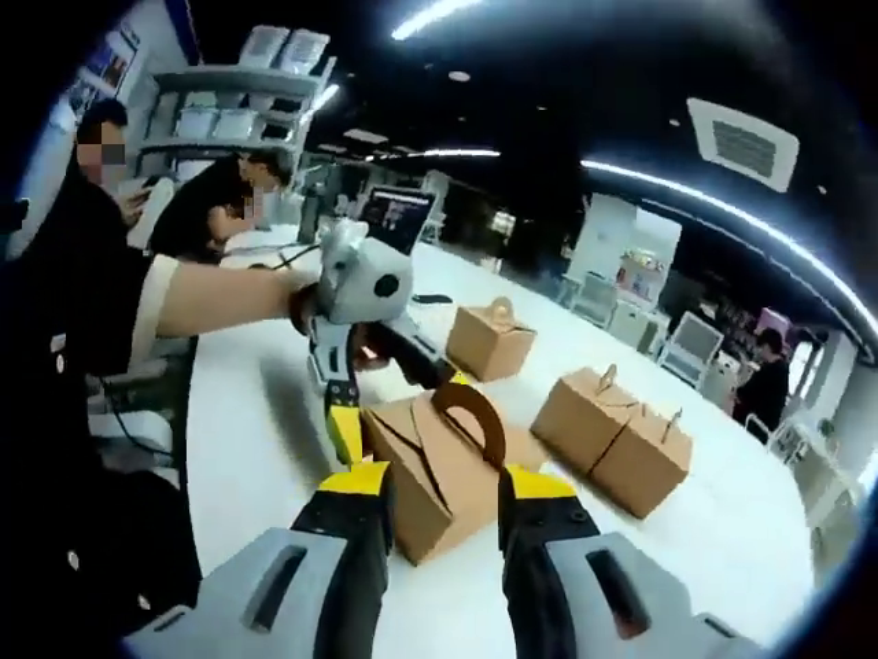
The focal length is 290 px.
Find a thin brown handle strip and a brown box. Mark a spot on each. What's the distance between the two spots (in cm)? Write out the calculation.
Thin brown handle strip: at (453, 394), depth ≈ 18.8 cm
Brown box: at (489, 343), depth ≈ 40.6 cm
Difference across the image ≈ 6.1 cm
Depth difference = 40.6 - 18.8 = 21.8 cm
Total distance = √(difference across the image² + depth difference²) = √(6.1² + 21.8²) = 22.6 cm
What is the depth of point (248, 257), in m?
0.65
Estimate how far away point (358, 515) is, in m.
0.07
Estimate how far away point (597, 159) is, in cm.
298.1
